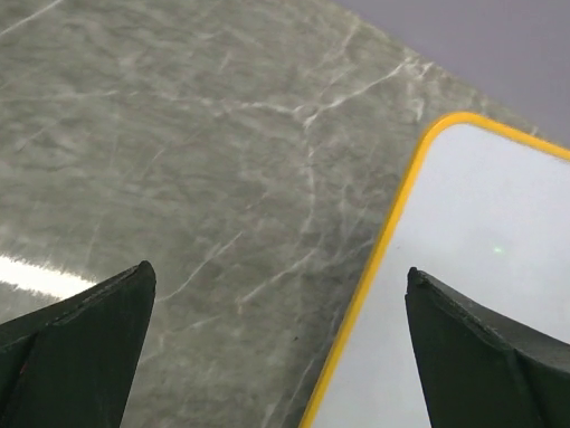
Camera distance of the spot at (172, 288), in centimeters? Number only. 33.5
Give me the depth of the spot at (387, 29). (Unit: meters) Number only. 0.496
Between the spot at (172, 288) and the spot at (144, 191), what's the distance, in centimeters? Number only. 7.9
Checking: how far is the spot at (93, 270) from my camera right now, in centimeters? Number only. 31.7
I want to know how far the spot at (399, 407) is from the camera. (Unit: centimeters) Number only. 31.5
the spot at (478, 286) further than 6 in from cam yes
